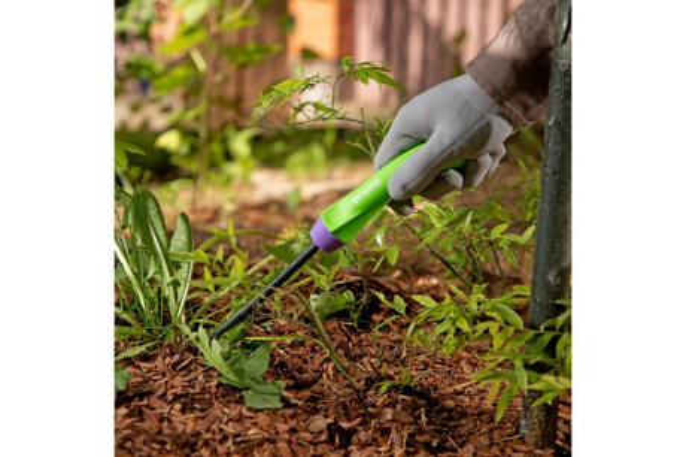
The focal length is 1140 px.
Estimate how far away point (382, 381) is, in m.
1.04
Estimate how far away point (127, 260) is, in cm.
110.7
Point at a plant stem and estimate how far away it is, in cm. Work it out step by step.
Pixel: (331, 351)
Endpoints: (300, 294), (369, 415)
Size in pixels = √((369 - 300)² + (415 - 294)²) = 139 px
True size ≈ 12.2 cm
Depth = focal length · true size / size in pixels = 1140 · 12.2 / 139 = 100.1 cm
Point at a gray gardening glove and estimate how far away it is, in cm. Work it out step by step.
Pixel: (445, 141)
Endpoints: (388, 190), (489, 99)
Size in pixels = √((489 - 388)² + (190 - 99)²) = 136 px
True size ≈ 12.3 cm
Depth = focal length · true size / size in pixels = 1140 · 12.3 / 136 = 103.1 cm
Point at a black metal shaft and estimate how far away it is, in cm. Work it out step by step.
Pixel: (267, 290)
Endpoints: (211, 338), (316, 245)
Size in pixels = √((316 - 211)² + (338 - 245)²) = 140 px
True size ≈ 13.0 cm
Depth = focal length · true size / size in pixels = 1140 · 13.0 / 140 = 105.9 cm
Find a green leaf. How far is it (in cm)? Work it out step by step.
Pixel: (152, 236)
Endpoints: (137, 187), (176, 308)
Size in pixels = √((176 - 137)² + (308 - 187)²) = 127 px
True size ≈ 12.2 cm
Depth = focal length · true size / size in pixels = 1140 · 12.2 / 127 = 109.5 cm
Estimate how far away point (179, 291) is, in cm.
109.0
